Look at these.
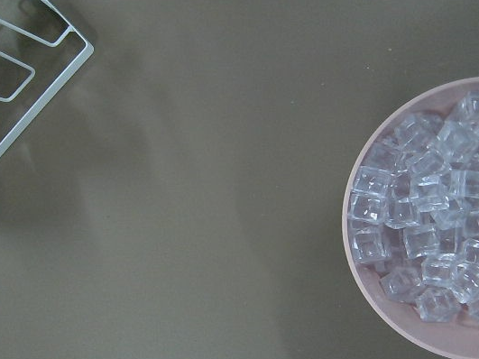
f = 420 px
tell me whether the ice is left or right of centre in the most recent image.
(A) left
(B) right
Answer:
B
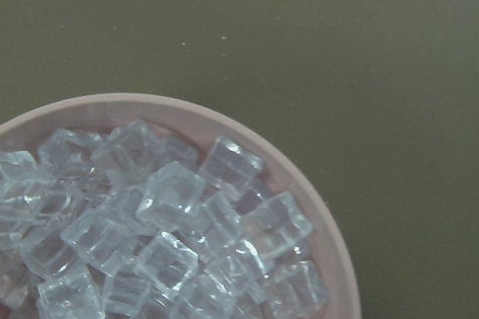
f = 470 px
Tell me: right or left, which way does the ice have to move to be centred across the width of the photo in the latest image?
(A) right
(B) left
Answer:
A
